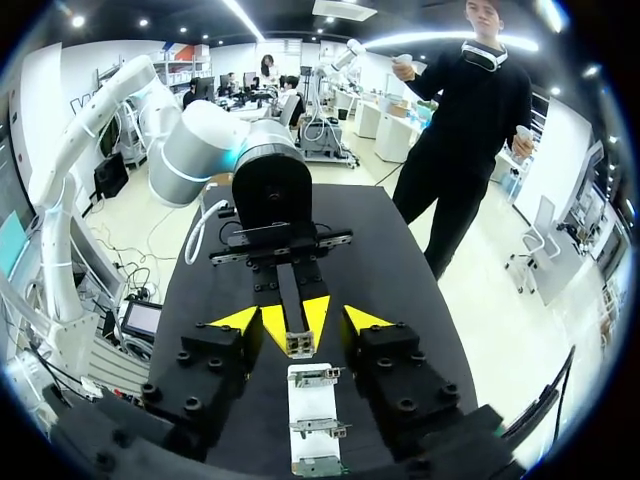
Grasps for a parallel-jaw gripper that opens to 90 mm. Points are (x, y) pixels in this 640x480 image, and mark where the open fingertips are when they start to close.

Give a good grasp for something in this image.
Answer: [[280, 372], [345, 369]]

